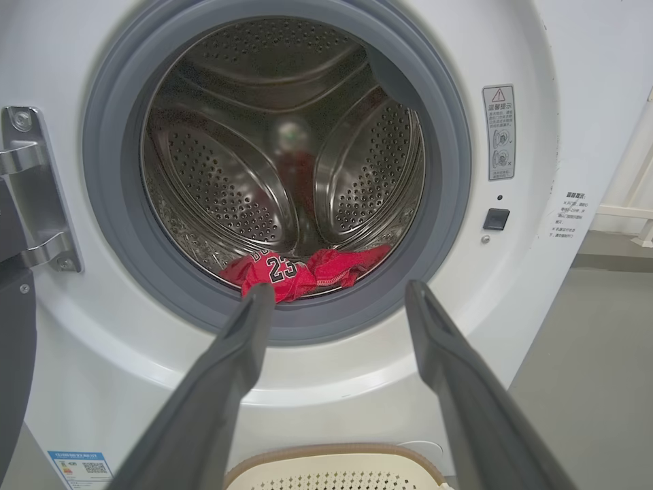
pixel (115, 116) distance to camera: 10.4 inches
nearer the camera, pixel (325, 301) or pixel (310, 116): Pixel (325, 301)
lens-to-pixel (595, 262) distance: 54.4 inches
